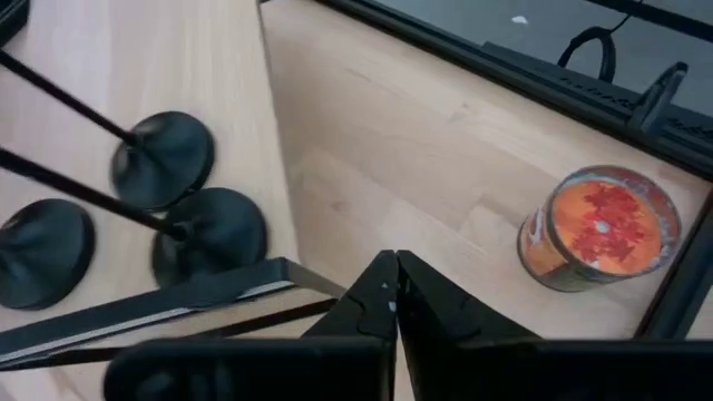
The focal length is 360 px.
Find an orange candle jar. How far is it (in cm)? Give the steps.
Position in the image: (599, 237)
Opposite edges: (581, 170), (611, 282)
Apparent size = sqrt((611 - 581)^2 + (282 - 170)^2) = 116 px
True size ≈ 7.8 cm
Depth = focal length * true size / apparent size = 360 * 7.8 / 116 = 24.2 cm
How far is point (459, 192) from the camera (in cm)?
34.2
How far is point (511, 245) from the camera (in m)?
0.32
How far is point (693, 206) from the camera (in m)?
0.30
